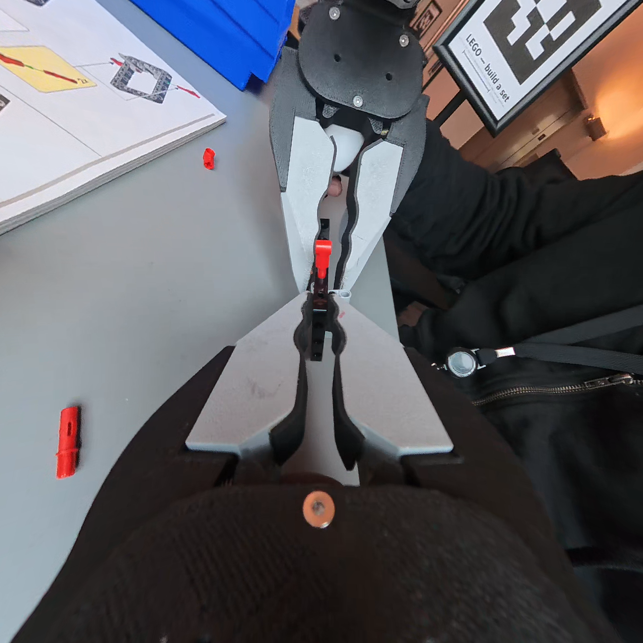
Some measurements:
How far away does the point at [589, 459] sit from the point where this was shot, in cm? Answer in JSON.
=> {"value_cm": 21.7}
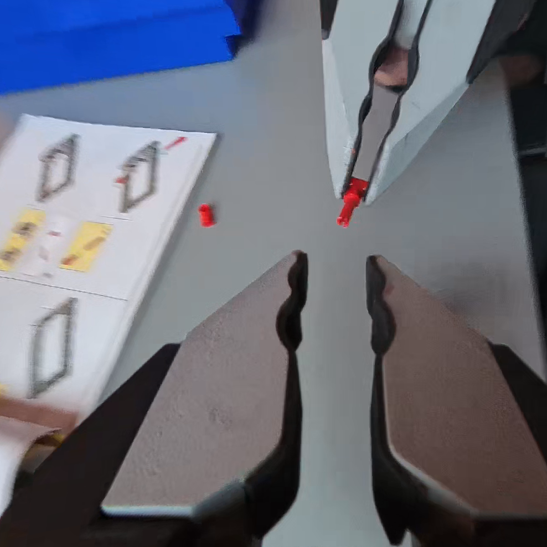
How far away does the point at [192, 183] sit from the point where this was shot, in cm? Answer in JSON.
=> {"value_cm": 36.1}
